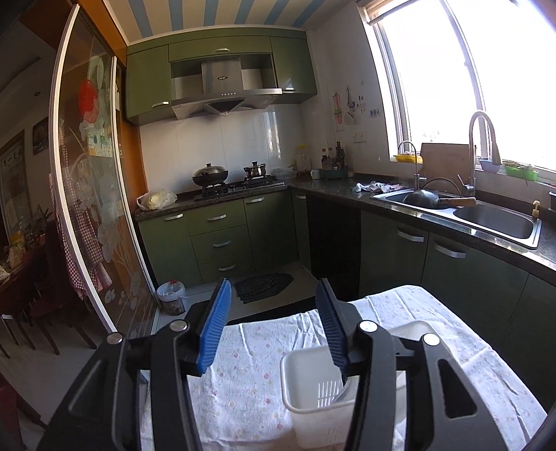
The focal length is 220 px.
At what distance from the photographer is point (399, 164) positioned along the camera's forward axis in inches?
51.52

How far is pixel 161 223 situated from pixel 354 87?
1.87 m

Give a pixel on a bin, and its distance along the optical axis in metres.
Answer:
(172, 296), 1.477 metres

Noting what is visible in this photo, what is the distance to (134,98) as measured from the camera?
52.83 inches

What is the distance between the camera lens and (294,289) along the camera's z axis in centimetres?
172.6

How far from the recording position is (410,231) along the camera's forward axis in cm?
71.6

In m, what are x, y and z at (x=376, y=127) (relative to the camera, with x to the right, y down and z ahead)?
(0.727, -0.727, 1.409)

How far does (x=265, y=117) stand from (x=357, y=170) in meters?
1.11

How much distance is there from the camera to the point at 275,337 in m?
0.38

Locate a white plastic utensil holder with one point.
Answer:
[321,397]

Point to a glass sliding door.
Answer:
(91, 196)

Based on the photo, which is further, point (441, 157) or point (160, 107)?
point (160, 107)

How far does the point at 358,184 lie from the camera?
3.942ft

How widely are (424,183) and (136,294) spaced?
1907 mm

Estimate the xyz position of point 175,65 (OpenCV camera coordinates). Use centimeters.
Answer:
(-90.4, -144.4, 144.1)

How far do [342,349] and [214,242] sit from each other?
1.73 m

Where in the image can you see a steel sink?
[490, 217]

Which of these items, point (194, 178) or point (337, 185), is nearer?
point (337, 185)

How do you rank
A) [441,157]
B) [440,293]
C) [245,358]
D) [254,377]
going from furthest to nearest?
1. [441,157]
2. [440,293]
3. [245,358]
4. [254,377]

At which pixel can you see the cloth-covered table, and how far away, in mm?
(246, 390), 266 mm

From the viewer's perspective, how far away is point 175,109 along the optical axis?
5.014 ft

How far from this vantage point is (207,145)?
2.00 m
